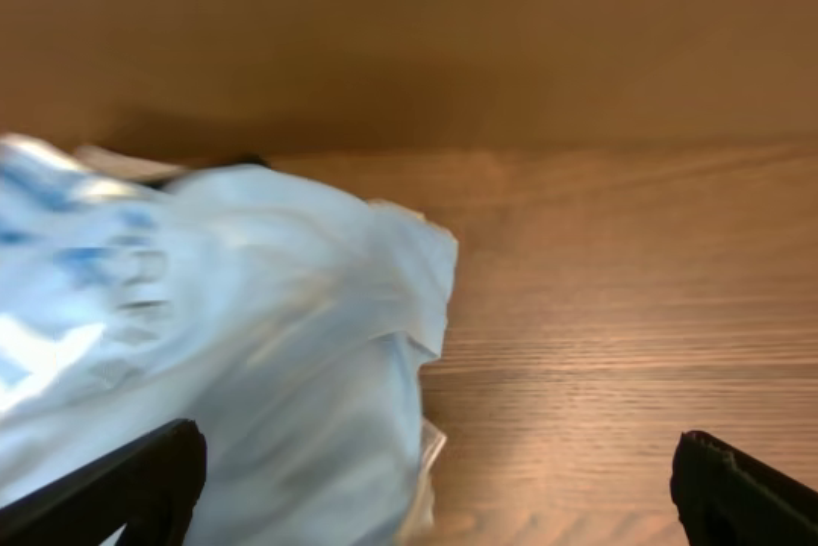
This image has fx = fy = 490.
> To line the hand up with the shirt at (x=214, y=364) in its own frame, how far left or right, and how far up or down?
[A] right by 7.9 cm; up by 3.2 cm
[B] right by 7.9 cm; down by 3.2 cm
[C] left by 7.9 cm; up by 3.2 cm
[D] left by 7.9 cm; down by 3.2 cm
[D]
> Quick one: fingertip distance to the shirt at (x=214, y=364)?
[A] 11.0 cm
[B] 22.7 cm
[A]
